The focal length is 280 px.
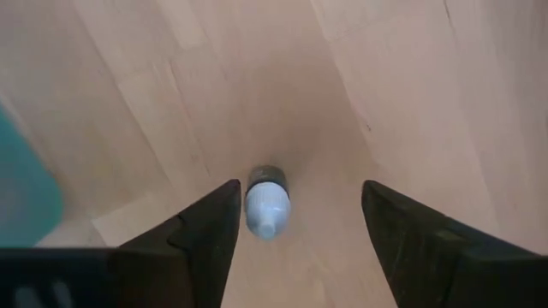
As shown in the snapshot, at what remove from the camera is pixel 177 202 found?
5.61 inches

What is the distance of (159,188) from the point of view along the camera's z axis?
141 millimetres

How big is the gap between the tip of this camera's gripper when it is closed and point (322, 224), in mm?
49

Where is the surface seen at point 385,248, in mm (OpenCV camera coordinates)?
(35, 30, 86)

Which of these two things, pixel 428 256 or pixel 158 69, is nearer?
pixel 428 256

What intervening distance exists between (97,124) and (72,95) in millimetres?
17

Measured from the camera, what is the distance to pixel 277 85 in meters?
0.137

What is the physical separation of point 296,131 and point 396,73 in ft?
0.191

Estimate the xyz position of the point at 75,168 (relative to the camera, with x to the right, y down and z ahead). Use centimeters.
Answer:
(-9.7, 0.8, 13.6)

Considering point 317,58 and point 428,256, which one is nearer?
point 428,256

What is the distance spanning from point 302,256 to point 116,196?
4.05 inches

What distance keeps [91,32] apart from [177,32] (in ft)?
0.128

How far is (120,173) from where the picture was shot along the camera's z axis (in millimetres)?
138

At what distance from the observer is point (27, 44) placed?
0.409 feet

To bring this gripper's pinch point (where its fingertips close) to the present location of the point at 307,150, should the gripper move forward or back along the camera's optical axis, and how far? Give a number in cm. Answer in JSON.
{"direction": "forward", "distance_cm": 3.4}

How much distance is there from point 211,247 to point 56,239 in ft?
0.380

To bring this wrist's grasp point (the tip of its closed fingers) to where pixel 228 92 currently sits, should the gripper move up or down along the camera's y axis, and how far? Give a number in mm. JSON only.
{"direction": "up", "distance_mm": 47}

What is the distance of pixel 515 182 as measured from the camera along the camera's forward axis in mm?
155

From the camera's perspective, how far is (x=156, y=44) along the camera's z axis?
5.09 inches

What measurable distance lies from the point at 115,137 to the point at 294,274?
119mm

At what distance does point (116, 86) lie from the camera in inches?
5.16

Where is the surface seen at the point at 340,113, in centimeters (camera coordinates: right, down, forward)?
(3.4, -2.0, 14.1)

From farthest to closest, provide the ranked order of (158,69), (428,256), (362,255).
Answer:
(362,255)
(158,69)
(428,256)

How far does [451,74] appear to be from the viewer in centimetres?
14.2

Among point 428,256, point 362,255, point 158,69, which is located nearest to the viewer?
point 428,256

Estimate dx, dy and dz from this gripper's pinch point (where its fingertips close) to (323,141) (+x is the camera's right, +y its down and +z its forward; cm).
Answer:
(1.5, -2.4, 3.4)

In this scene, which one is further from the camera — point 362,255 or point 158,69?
point 362,255
